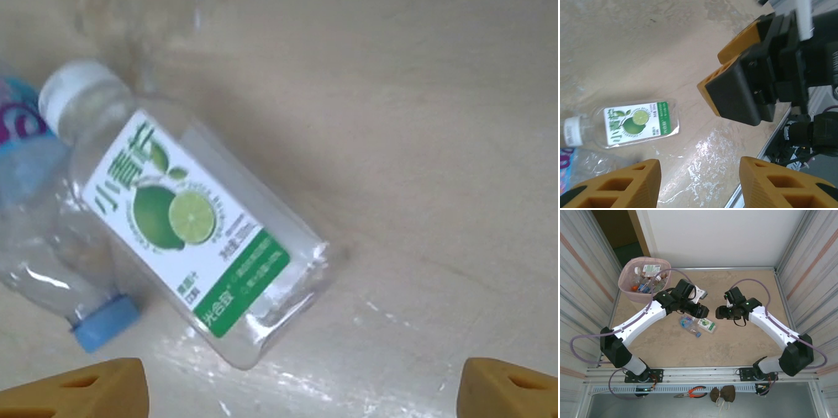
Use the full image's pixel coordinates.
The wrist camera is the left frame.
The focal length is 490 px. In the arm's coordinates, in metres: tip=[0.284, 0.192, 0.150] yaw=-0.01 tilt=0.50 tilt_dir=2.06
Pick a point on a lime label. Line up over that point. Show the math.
Lime label: pixel (185, 227)
Spot straight below the gripper: (381, 269)
Offset right in the image ≈ -0.078 m
Offset up in the image ≈ 0.021 m
Image right, in the arm's axes = (cos(yaw), sin(yaw)) = (cos(-0.01), sin(-0.01)) = (1.000, -0.010)
Image up, in the arm's axes = (-sin(yaw), cos(yaw)) = (0.010, 1.000)
Move = offset right * image right + offset up * image up = -0.078 * (1.000, -0.010) + 0.021 * (0.010, 1.000) = (-0.078, 0.022) m
Target = tip + move = (0.284, 0.192) + (-0.078, 0.022) = (0.206, 0.214) m
Distance to move = sqrt((-0.078)^2 + 0.022^2) = 0.081 m
Lined up already (within 0.02 m)? 0.081 >= 0.02, so no
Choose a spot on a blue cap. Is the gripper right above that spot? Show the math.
Blue cap: pixel (106, 323)
Spot straight below the gripper: (381, 269)
Offset right in the image ≈ -0.133 m
Offset up in the image ≈ -0.029 m
Image right, in the arm's axes = (cos(yaw), sin(yaw)) = (cos(-0.01), sin(-0.01)) = (1.000, -0.010)
Image up, in the arm's axes = (-sin(yaw), cos(yaw)) = (0.010, 1.000)
Move = offset right * image right + offset up * image up = -0.133 * (1.000, -0.010) + (-0.029) * (0.010, 1.000) = (-0.133, -0.028) m
Target = tip + move = (0.284, 0.192) + (-0.133, -0.028) = (0.151, 0.164) m
Distance to move = sqrt((-0.133)^2 + (-0.028)^2) = 0.136 m
Lined up (within 0.02 m)? 0.136 >= 0.02, so no
